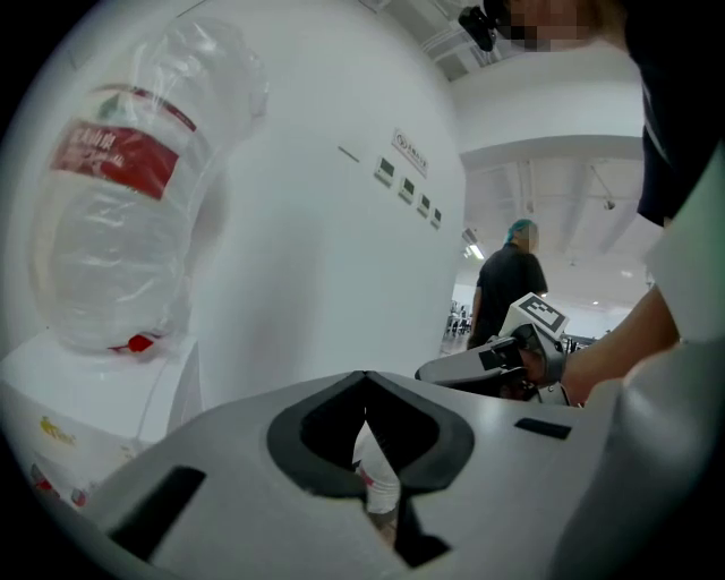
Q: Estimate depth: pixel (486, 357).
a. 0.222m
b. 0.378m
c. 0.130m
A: c
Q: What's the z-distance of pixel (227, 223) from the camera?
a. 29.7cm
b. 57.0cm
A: a
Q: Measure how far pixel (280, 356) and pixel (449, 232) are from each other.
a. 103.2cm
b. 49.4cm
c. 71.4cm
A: a
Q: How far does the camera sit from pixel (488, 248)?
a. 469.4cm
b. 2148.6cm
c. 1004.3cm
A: a
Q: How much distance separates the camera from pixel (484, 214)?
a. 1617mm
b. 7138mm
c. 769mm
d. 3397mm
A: d
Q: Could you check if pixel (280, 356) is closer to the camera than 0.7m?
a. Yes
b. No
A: a
